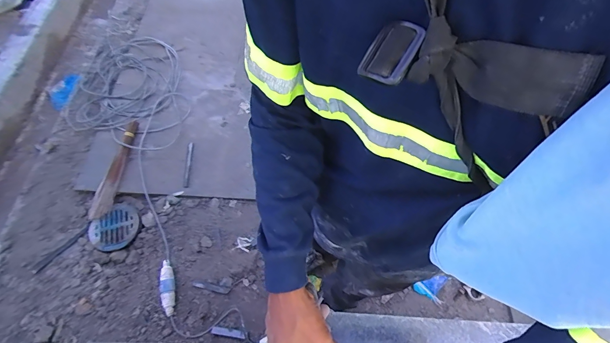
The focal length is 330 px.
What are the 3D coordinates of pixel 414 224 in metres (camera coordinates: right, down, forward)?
(0.122, 0.060, 0.363)

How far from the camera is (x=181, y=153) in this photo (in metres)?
1.397

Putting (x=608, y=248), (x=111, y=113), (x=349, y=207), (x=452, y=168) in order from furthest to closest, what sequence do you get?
1. (x=111, y=113)
2. (x=349, y=207)
3. (x=452, y=168)
4. (x=608, y=248)

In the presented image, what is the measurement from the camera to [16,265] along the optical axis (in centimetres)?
118.5

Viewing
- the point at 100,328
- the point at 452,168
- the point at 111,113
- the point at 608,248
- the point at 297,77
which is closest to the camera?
the point at 608,248

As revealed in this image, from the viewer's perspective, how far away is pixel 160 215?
1.298 m

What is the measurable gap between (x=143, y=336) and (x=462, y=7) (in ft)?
4.265

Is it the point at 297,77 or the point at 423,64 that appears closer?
the point at 423,64

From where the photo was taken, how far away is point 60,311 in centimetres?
113.7

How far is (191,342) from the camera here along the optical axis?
1.115 m

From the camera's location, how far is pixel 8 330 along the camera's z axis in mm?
1088

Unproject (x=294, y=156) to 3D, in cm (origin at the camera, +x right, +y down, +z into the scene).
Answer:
(-1.2, -1.7, 38.2)

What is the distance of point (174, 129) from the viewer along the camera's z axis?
1472 mm

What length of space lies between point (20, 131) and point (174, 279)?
1109 millimetres

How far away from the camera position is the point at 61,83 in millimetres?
1679

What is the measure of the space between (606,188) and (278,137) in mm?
280

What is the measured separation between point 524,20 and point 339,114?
176 mm

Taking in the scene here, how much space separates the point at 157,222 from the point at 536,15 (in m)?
1.356

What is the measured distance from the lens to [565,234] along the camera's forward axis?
0.177 meters

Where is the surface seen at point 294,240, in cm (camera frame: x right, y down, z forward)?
(-1.2, 8.1, 37.9)

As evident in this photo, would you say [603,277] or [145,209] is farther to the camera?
[145,209]

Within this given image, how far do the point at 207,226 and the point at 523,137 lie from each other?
1250 mm

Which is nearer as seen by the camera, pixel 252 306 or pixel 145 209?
pixel 252 306
